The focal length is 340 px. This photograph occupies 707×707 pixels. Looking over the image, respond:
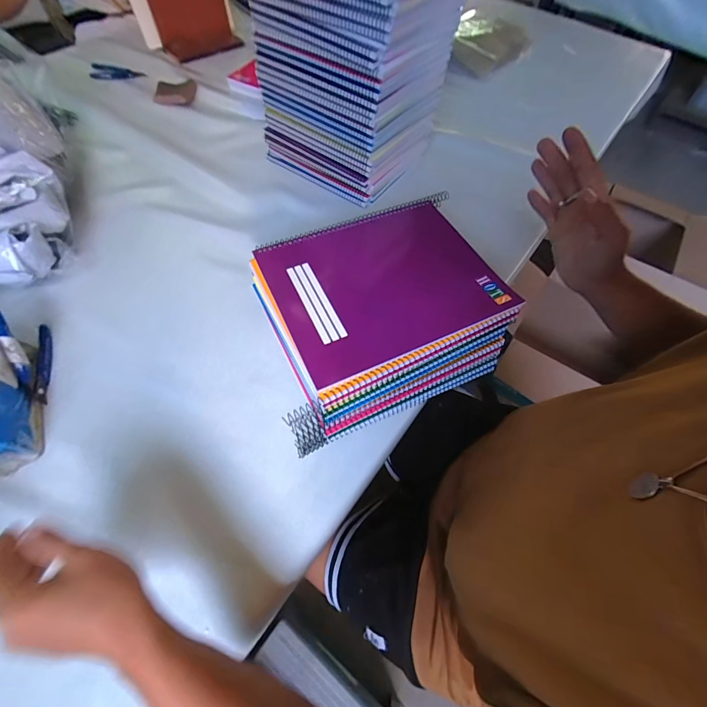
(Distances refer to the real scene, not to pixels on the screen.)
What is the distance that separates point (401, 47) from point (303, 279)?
0.364m

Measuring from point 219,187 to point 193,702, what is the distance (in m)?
0.723

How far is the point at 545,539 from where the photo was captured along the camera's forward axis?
0.734ft

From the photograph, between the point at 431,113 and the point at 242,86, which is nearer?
the point at 431,113

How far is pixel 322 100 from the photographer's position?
53.0 centimetres

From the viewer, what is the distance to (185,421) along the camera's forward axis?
1.363 feet

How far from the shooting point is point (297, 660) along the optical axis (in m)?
0.773

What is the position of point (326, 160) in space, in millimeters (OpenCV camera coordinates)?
(-49, -346, 603)

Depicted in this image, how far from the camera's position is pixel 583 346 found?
3.630ft

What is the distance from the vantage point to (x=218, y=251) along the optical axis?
1.793 ft

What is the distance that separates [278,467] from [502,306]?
0.309 m

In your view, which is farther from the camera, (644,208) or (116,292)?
(644,208)

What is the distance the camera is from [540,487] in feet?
0.851

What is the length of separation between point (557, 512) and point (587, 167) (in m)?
0.311

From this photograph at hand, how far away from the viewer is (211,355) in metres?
0.461

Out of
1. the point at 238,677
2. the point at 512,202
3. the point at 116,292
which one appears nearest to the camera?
the point at 238,677

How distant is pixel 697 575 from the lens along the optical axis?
147 mm

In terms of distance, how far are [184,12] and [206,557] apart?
1315mm

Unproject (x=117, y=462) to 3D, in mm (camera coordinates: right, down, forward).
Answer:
(-271, 125, 386)

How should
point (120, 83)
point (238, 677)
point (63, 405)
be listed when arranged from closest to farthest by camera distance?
point (238, 677) < point (63, 405) < point (120, 83)

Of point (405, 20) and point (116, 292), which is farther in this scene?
point (116, 292)

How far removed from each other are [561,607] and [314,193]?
67.1 centimetres

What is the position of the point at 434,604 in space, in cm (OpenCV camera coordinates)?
(10.2, 31.7, 42.5)
